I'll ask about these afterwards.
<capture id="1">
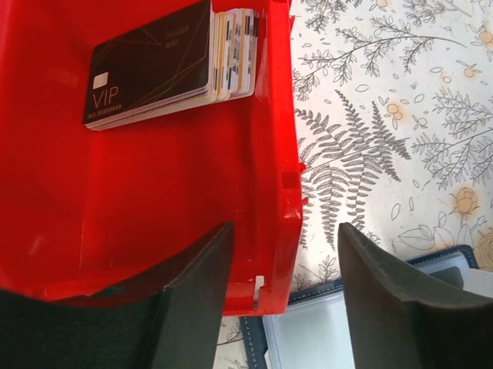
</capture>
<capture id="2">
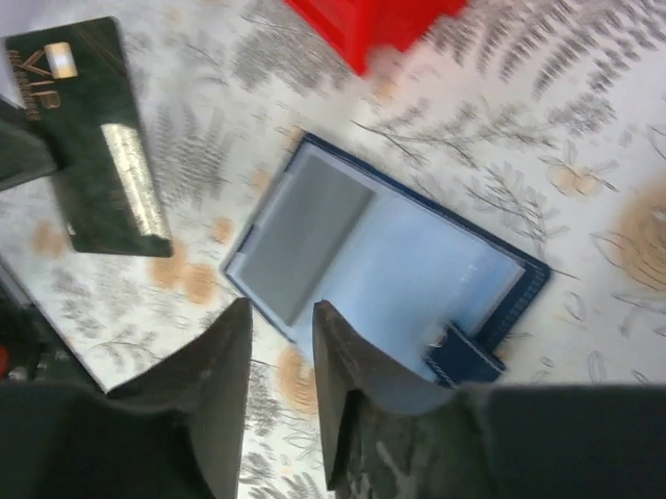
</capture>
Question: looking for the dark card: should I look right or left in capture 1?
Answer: left

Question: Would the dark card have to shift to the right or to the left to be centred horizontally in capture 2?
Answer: right

